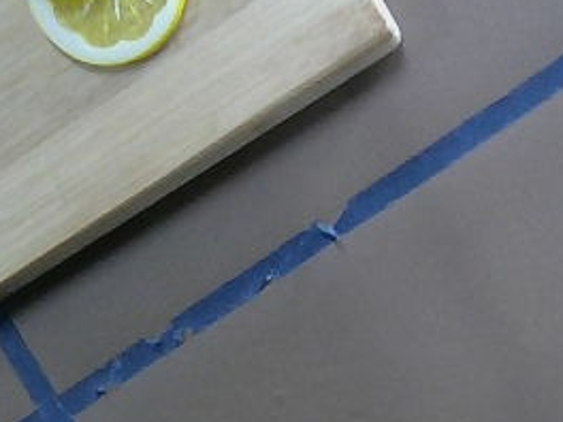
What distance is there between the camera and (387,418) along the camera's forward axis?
350 mm

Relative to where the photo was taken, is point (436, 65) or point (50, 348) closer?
point (436, 65)

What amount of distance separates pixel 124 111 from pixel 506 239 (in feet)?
0.469

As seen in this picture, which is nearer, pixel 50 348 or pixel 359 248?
pixel 359 248

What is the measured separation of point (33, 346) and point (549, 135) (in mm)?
209

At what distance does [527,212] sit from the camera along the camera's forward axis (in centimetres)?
34.1

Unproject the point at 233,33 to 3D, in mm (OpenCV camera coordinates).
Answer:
(-16, -61, 356)

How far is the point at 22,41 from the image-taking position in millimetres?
378

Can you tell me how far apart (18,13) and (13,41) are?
10 mm

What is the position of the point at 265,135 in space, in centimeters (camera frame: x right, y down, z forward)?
(-0.5, -2.7, 36.9)

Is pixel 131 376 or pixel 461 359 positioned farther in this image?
pixel 131 376

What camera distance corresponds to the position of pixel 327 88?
0.357 metres

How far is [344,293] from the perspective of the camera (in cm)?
35.7

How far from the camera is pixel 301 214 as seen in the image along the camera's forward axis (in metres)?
0.363

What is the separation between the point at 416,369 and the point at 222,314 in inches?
2.96

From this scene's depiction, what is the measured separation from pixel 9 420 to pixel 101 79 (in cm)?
13.5

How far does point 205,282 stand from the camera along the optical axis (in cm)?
37.1

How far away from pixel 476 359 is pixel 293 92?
113mm

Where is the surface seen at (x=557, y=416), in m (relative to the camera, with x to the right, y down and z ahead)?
(0.096, 0.072, 0.333)

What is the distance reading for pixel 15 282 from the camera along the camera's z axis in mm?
381

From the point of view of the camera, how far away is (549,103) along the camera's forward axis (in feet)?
1.119
